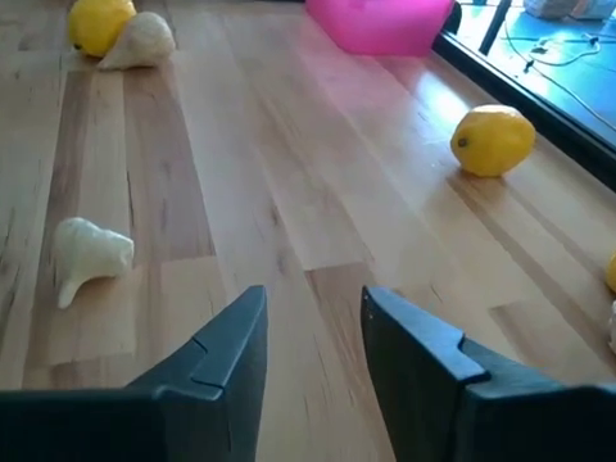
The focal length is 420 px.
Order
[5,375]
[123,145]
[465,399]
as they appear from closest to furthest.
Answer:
[465,399], [5,375], [123,145]

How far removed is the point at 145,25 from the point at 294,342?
0.303 meters

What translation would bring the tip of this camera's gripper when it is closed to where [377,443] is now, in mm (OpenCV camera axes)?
(24, 66, 58)

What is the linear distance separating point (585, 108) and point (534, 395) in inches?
133.48

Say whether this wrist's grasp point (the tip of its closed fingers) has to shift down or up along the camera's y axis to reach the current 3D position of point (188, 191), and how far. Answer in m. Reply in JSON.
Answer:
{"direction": "up", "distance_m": 0.043}

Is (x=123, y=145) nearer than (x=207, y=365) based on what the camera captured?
No

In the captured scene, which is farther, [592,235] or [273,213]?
[592,235]

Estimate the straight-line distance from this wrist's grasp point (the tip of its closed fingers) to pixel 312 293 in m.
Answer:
0.108

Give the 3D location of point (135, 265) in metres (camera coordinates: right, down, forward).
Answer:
(-0.089, 0.018, 0.209)

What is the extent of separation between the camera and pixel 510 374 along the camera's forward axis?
6.4cm

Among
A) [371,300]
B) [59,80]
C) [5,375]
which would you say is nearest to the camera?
[371,300]

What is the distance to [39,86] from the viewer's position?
0.316 m

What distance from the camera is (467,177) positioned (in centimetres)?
32.3

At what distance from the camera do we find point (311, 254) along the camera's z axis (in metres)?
0.236

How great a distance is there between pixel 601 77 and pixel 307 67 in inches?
149.08

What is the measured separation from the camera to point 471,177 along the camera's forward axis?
0.324m

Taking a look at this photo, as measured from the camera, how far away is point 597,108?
2.853 meters

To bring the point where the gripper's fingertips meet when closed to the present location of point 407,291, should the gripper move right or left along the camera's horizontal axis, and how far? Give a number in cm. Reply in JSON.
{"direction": "right", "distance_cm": 5.0}

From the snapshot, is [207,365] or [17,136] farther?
[17,136]

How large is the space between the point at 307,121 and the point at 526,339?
0.224 meters

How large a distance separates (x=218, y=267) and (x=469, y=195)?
190 mm

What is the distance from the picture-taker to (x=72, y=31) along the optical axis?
340 mm

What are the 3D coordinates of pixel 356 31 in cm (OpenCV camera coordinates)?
(5.1, -21.4, 44.9)

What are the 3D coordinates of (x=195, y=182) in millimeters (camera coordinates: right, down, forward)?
(-72, -31, 264)

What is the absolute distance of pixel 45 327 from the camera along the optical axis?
6.91 inches

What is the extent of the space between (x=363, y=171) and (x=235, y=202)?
10.2 cm

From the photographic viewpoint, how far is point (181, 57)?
395mm
